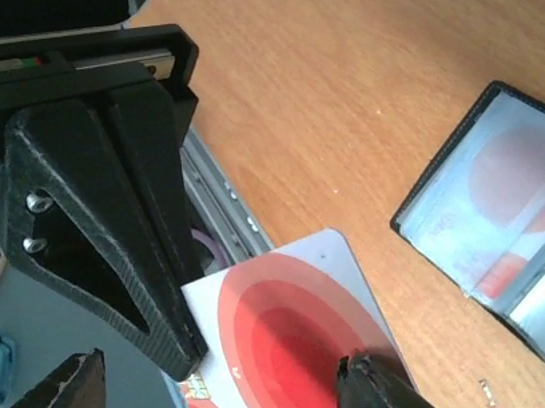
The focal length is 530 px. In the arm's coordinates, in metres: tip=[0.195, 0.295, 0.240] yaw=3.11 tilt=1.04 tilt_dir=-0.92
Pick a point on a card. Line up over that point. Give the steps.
Card: at (279, 318)
Spot straight below the gripper: (293, 375)
Gap right in the image: about 0.002 m
Gap up in the image: about 0.011 m
Image right, in the arm's axes = (cos(yaw), sin(yaw)) = (cos(3.11), sin(3.11)) = (-1.000, 0.032)
Image up, in the arm's axes = (-sin(yaw), cos(yaw)) = (-0.032, -1.000)
Move = gap right * image right + gap up * image up = 0.002 * (-1.000, 0.032) + 0.011 * (-0.032, -1.000) = (-0.002, -0.011) m
Target = tip + move = (0.195, 0.295) + (-0.002, -0.011) = (0.193, 0.284) m
Distance to move = sqrt((-0.002)^2 + (-0.011)^2) = 0.011 m
Lined up before the move (within 0.02 m)? 0.011 < 0.02, so yes
